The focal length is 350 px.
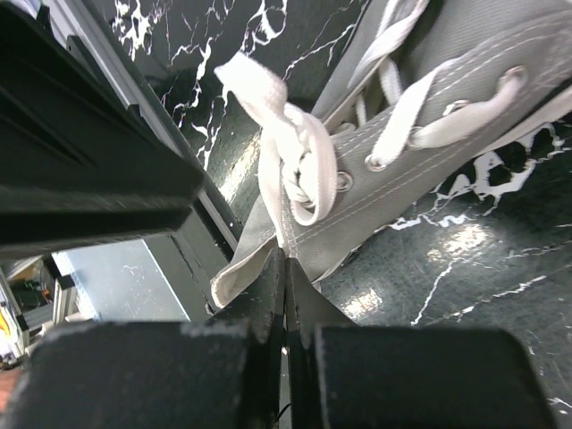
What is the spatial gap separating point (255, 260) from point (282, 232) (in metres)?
0.053

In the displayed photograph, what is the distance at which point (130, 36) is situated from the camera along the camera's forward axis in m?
0.327

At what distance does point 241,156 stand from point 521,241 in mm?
190

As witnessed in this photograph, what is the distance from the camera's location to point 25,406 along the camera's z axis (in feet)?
0.098

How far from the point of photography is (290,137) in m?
0.135

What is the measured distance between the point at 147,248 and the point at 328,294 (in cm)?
25.9

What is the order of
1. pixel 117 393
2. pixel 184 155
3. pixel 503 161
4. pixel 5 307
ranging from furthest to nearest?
pixel 5 307, pixel 184 155, pixel 503 161, pixel 117 393

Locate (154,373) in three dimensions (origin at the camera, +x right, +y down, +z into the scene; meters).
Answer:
(-0.012, 0.014, 0.032)

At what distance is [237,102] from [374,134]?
0.156 metres

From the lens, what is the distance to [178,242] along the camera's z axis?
36.6 cm

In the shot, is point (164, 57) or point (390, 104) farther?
point (164, 57)

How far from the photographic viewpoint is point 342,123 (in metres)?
0.144

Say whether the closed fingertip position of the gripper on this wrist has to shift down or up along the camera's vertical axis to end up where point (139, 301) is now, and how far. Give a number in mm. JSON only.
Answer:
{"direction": "down", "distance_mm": 97}

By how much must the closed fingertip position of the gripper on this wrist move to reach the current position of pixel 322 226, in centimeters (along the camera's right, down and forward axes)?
(1.6, -1.6, 0.1)

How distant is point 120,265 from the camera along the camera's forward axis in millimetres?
500

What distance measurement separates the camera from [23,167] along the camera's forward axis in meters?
0.095

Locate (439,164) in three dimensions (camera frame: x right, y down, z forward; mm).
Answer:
(54, -20, 126)

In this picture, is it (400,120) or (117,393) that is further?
(400,120)

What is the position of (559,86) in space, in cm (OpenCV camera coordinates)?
(8.5, -4.2, 10.9)

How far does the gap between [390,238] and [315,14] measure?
0.134 m

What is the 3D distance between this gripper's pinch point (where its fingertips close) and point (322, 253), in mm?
21

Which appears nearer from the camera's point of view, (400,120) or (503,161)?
(400,120)

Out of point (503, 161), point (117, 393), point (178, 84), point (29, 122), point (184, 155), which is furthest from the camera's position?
point (184, 155)

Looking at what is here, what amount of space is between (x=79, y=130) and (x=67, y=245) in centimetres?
4.4

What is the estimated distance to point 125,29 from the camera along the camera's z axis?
329 mm

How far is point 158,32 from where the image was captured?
297mm

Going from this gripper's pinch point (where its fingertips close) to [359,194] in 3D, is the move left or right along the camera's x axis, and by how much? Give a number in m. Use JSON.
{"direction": "right", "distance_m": 0.030}
